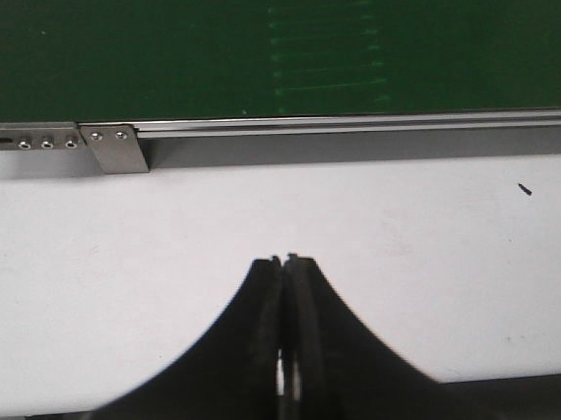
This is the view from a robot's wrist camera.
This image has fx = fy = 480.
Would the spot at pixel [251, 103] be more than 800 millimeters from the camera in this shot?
No.
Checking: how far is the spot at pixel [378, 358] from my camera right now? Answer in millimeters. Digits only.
76
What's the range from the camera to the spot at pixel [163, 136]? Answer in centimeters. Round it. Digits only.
33
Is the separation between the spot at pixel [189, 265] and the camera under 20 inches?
Yes.
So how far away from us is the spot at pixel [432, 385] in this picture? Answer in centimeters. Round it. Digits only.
7
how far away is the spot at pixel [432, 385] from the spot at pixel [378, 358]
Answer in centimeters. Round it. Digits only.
1
